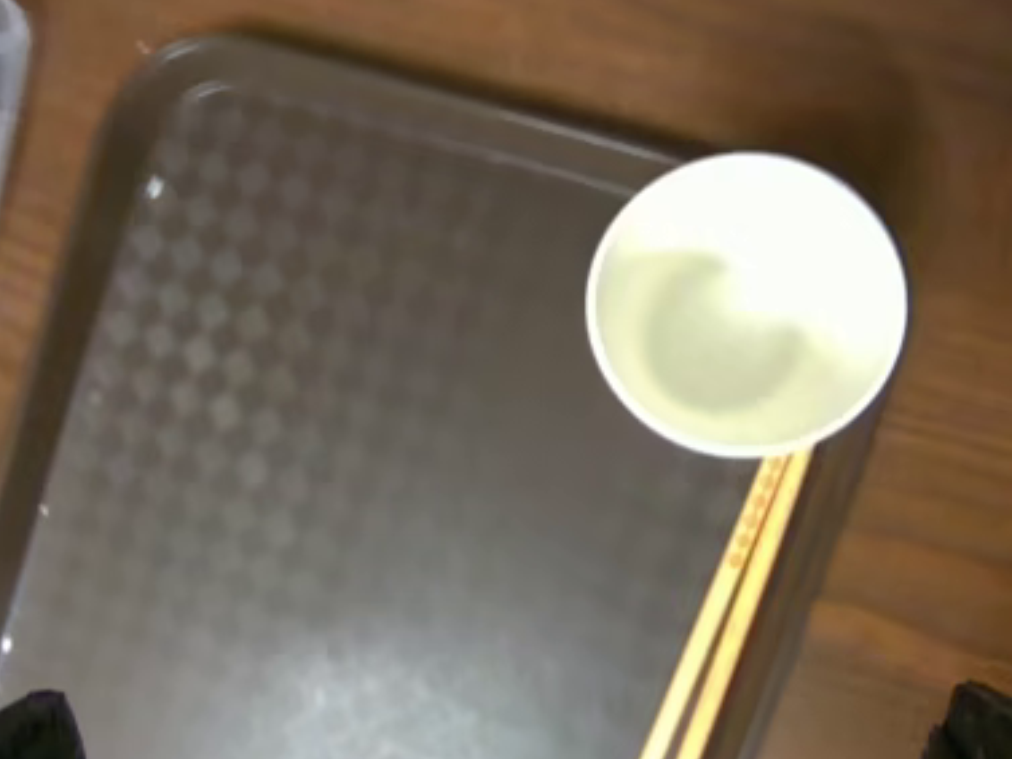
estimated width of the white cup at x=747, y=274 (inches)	3
